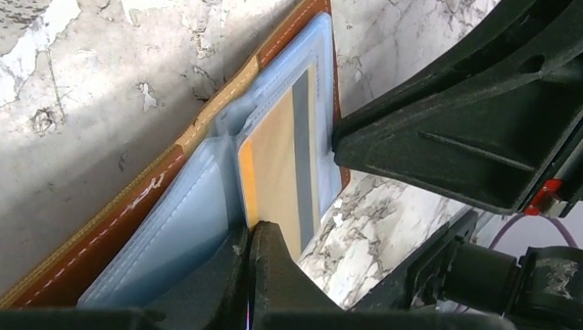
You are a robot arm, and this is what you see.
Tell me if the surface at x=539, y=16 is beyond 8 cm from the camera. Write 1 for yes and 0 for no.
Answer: 1
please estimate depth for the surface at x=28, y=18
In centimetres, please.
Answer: 9.5 cm
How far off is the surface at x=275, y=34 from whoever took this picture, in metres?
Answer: 0.152 m
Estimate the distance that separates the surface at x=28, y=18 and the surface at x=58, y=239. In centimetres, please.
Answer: 5.4 cm
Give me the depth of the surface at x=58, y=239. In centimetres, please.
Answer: 11.2 cm
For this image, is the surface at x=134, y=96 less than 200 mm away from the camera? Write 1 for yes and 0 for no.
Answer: 1
